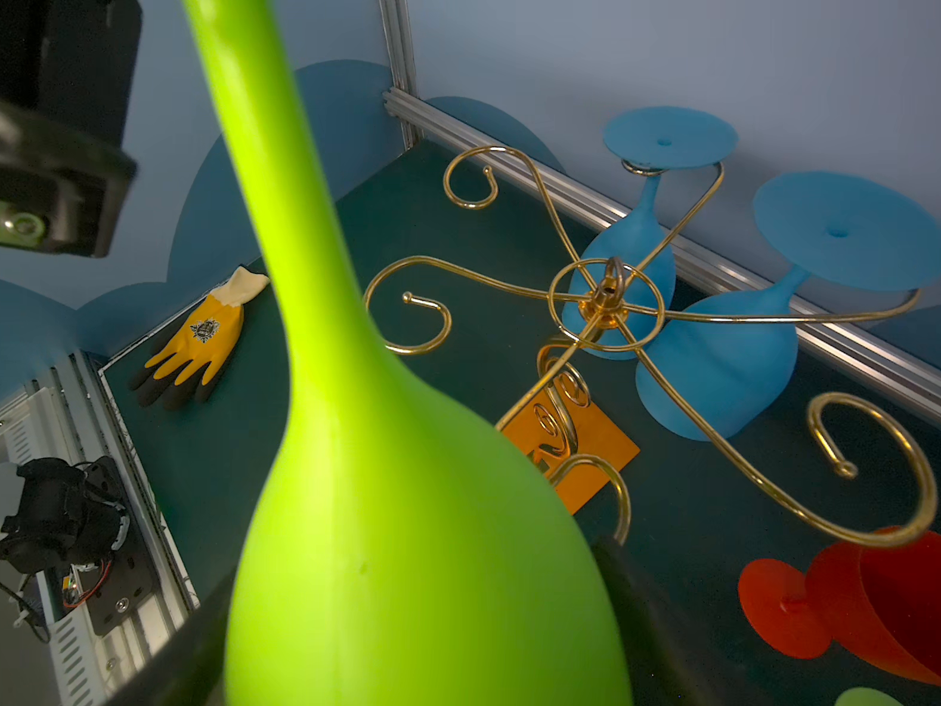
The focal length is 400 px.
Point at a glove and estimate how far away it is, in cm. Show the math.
Location: (203, 341)
Endpoints: (163, 399), (242, 267)
Size in the image = √((242 − 163)² + (399 − 267)²) = 154 px
True size ≈ 23.7 cm
Depth = focal length × true size / size in the image = 400 × 23.7 / 154 = 61.6 cm
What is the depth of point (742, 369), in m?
0.265
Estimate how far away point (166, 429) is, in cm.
58.3
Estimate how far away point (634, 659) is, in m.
0.074
